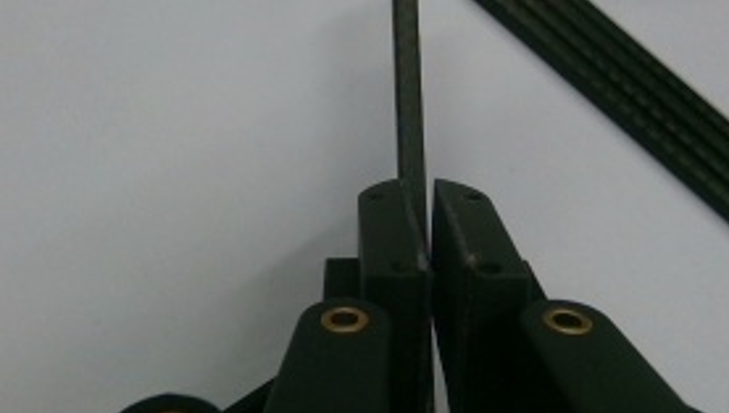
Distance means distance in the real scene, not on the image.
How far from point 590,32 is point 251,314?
0.395 feet

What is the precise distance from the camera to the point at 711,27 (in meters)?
0.172

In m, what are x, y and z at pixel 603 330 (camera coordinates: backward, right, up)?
(-0.070, 0.029, -0.015)

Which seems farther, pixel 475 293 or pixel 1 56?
pixel 1 56

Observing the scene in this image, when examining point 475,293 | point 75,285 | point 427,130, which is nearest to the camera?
point 475,293

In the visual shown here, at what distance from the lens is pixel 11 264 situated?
12.6 cm

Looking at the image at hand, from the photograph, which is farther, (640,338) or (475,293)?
(640,338)

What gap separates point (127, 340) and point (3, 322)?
0.026 meters

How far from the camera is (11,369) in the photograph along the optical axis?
0.383ft

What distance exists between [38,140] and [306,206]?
0.223ft

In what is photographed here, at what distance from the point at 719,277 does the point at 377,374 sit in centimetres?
11.2

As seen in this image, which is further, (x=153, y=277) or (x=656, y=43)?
(x=656, y=43)

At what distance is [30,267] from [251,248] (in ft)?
0.158

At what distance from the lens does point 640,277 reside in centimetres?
13.5

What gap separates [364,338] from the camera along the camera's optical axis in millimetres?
69

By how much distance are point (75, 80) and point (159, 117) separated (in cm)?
2.6

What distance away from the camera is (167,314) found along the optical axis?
0.123m

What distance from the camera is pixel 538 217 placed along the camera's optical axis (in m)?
0.139

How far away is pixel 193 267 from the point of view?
128 millimetres

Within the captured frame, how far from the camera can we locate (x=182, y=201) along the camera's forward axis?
0.443 ft

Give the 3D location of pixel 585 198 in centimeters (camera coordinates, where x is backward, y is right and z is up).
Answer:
(-14.3, 5.5, 0.2)

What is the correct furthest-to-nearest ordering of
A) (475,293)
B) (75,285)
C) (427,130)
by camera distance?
(427,130)
(75,285)
(475,293)

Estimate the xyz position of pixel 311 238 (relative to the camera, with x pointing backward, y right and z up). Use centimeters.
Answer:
(-13.3, -1.2, -0.7)
